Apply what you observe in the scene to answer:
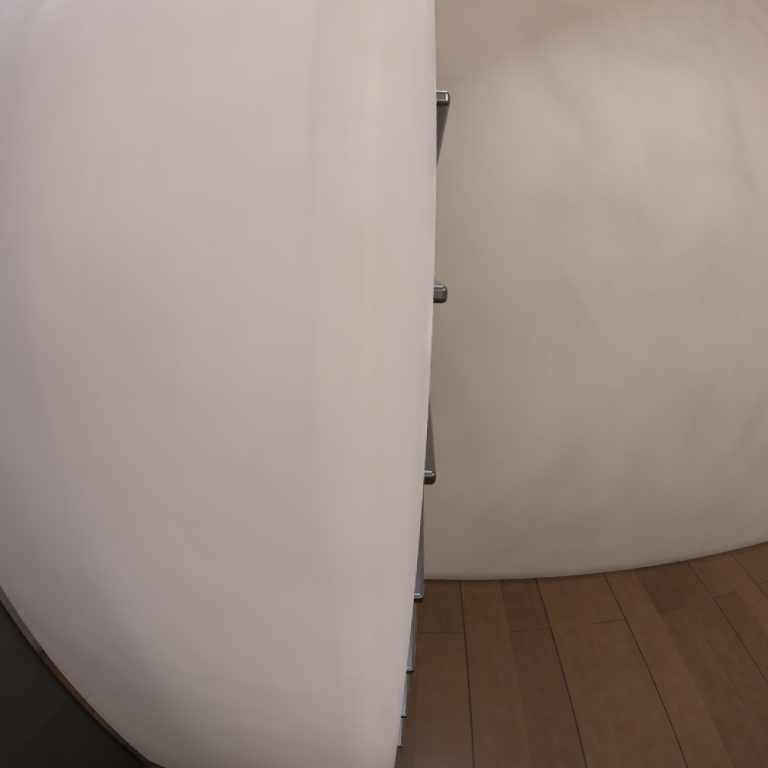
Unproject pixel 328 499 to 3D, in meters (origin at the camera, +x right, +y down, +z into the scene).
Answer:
(-0.029, 0.060, 0.198)

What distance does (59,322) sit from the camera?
0.18 m

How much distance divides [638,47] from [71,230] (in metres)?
1.41

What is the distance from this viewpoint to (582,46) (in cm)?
72.5

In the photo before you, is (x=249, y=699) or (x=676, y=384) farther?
(x=676, y=384)

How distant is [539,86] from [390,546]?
1130mm

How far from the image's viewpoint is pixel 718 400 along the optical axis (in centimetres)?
98.7

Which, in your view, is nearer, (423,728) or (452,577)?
(423,728)

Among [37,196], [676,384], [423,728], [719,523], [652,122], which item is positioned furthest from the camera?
[719,523]

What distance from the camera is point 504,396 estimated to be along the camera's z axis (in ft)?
3.44

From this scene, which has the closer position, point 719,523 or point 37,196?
point 37,196

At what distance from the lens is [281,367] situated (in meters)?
0.18

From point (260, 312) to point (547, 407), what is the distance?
1.02 meters

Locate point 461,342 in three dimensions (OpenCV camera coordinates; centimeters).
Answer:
(20.2, -10.8, 101.6)

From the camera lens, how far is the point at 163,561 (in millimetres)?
225

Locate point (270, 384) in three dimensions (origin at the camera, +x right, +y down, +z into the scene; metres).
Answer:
(-0.053, 0.000, 0.179)

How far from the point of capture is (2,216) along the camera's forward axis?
0.530 ft

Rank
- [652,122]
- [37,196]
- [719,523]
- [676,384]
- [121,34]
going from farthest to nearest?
[719,523] > [676,384] > [652,122] > [37,196] > [121,34]

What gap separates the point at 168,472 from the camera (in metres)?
0.20

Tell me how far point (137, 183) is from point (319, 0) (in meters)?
0.13

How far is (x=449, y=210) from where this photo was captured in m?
0.92

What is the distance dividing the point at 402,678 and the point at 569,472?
0.96 m

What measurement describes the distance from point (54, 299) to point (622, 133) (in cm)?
123.6
